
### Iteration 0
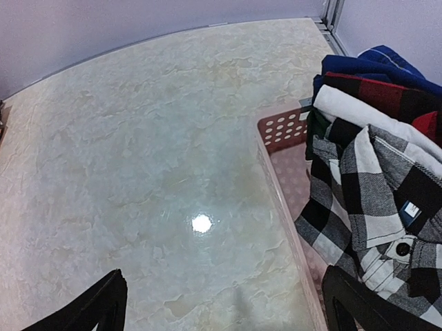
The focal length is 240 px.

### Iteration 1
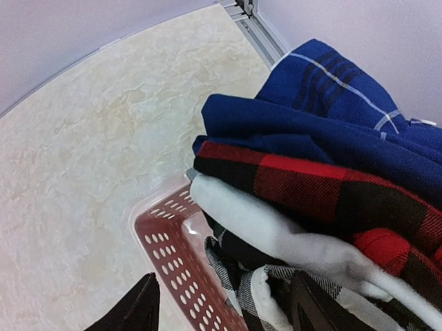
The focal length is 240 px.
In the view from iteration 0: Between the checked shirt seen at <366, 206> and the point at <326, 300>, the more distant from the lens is the checked shirt seen at <366, 206>.
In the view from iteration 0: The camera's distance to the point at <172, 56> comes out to 425 millimeters.
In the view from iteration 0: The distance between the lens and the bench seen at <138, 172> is 339 millimeters.
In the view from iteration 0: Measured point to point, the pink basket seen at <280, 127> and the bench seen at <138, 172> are 213 millimeters apart.
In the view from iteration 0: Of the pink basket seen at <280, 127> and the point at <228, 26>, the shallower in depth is the pink basket seen at <280, 127>.
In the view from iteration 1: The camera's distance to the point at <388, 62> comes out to 181 millimeters.
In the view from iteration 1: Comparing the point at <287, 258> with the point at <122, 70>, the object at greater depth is the point at <122, 70>.
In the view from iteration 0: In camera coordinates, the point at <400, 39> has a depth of 271 millimeters.
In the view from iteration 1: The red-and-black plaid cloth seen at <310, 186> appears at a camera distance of 97 millimeters.
